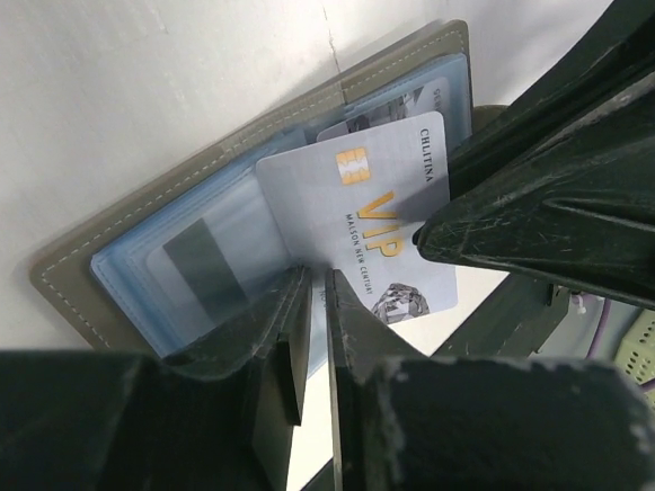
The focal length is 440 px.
**Question:** Counting pixel columns from the left edge, does the card holder at (61, 276) come before the middle column?
**Answer:** Yes.

**Question:** When adding a border on one side to centre the card holder at (61, 276), which side is left without a border, left or right?
**Answer:** Right.

